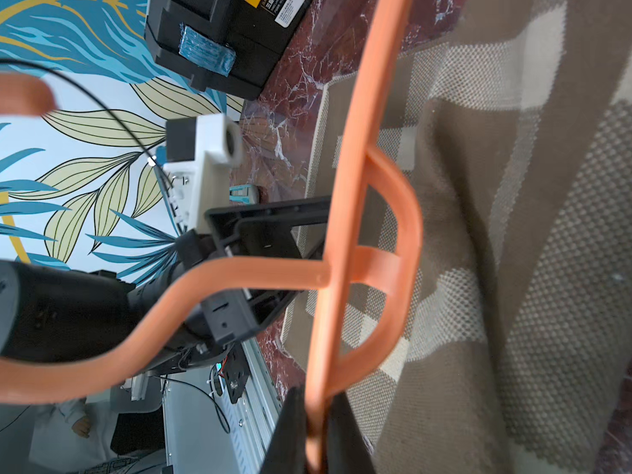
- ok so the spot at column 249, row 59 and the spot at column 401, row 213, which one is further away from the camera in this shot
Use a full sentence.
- As for the spot at column 249, row 59 and the spot at column 401, row 213, the farther away is the spot at column 249, row 59.
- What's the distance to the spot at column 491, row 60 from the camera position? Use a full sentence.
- The z-distance from the camera to the spot at column 491, row 60 is 14.6 centimetres.
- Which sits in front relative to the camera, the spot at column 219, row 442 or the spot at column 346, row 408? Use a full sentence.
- Looking at the spot at column 219, row 442 and the spot at column 346, row 408, what sits nearer the lens is the spot at column 346, row 408.
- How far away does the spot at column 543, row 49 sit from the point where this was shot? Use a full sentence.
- Measured from the camera, the spot at column 543, row 49 is 12.2 centimetres away.
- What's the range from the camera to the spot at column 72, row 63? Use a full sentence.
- In this image, the depth of the spot at column 72, row 63 is roughly 50.9 centimetres.
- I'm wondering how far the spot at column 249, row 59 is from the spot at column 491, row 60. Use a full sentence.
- The distance from the spot at column 491, row 60 to the spot at column 249, row 59 is 40.8 centimetres.
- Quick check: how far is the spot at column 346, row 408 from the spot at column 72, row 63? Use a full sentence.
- In the real scene, the spot at column 346, row 408 and the spot at column 72, row 63 are separated by 70.0 centimetres, point to point.
